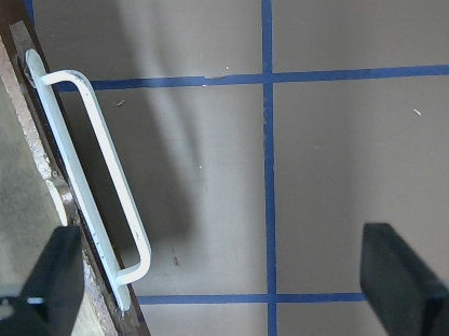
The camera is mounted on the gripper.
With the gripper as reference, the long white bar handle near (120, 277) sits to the left.
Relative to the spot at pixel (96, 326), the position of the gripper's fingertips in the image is higher.
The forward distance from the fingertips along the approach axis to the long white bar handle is 20.0 cm.
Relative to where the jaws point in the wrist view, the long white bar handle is 12.7 cm down.
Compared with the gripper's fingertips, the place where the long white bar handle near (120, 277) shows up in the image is lower.
